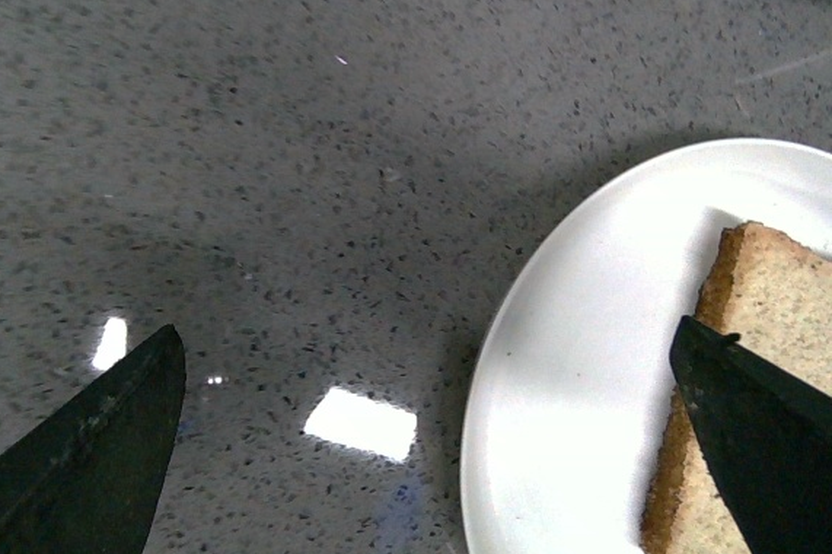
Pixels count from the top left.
<question>How far forward is the bread seen at (765,292), measured from the fingertips along where the gripper points in inches? Just the number.</question>
<answer>2.5</answer>
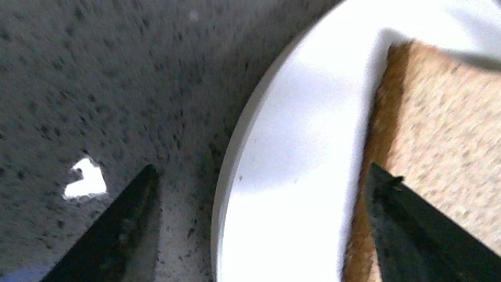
<question>How far forward is the bread seen at (475,137), measured from the fingertips along where the gripper points in inches? Just the number.</question>
<answer>2.7</answer>
